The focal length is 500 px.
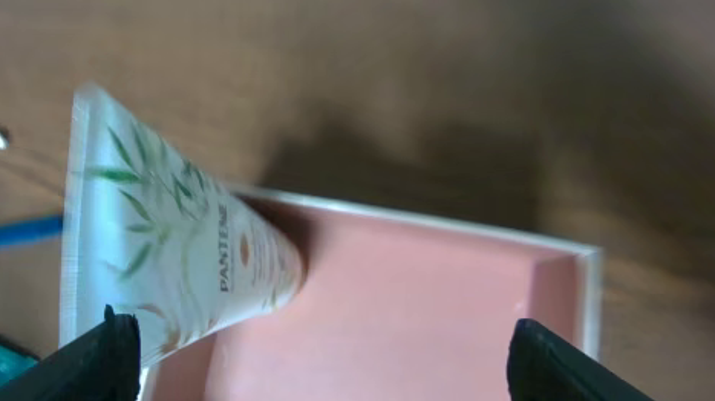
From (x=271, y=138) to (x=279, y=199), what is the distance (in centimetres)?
10.8

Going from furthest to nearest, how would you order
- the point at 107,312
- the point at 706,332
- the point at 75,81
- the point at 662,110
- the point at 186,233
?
the point at 75,81, the point at 662,110, the point at 706,332, the point at 186,233, the point at 107,312

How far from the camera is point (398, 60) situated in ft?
1.12

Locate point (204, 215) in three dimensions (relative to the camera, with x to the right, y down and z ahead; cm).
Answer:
(-5.2, 0.5, 16.5)

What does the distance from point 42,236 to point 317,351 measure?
0.21 meters

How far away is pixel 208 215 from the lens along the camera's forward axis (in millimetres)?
168

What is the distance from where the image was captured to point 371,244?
1.045 ft

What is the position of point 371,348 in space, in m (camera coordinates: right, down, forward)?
(0.008, 0.089, 0.307)

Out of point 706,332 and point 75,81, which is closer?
point 706,332

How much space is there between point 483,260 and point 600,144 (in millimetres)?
107

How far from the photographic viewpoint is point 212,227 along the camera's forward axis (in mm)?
169

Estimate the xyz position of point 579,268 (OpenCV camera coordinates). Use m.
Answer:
(0.100, 0.031, 0.233)

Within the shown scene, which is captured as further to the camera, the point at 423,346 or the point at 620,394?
the point at 423,346

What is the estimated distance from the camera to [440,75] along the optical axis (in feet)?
1.11

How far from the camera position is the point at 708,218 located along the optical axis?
312mm

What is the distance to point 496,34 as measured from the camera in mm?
340

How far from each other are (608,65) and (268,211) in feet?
0.79

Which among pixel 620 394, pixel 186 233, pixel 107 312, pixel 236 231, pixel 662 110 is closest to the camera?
pixel 620 394

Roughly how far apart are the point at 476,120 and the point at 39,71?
0.32 m

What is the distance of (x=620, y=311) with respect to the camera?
305mm

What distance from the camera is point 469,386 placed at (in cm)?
30.1

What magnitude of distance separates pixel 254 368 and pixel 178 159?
0.20m
